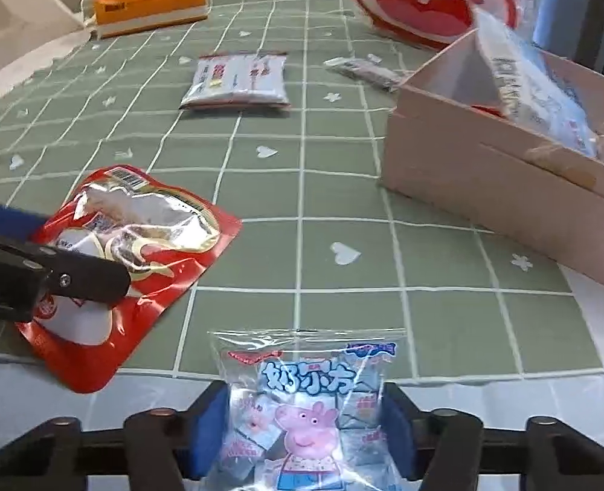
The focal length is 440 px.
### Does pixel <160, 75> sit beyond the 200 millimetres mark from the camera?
yep

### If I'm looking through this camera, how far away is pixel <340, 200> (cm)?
~26.4 centimetres

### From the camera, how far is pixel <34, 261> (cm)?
~12.5 centimetres

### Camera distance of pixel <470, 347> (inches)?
~7.5 inches

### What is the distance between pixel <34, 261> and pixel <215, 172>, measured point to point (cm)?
~17.0 centimetres

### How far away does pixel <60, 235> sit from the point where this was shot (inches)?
~7.8 inches

